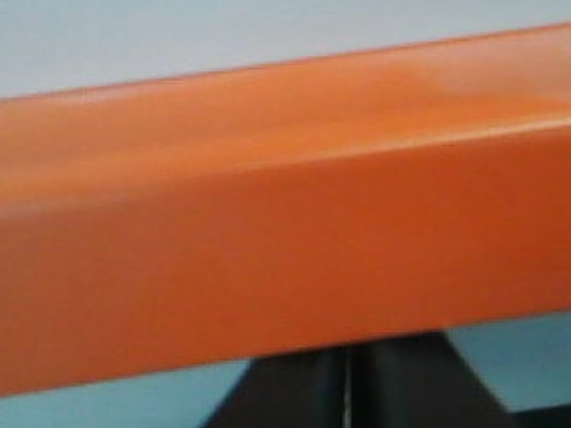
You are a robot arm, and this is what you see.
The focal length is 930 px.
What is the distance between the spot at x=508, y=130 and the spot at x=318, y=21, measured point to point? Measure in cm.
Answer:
It comes to 3.5 centimeters.
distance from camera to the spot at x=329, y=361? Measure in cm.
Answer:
Around 9.5 centimeters.
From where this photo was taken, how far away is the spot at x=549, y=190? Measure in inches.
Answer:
It's 3.6 inches away.
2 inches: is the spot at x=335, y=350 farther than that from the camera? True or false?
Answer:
true
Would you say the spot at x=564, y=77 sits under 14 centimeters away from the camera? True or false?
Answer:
true
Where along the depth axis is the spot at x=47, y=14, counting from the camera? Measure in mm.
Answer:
About 114 millimeters.
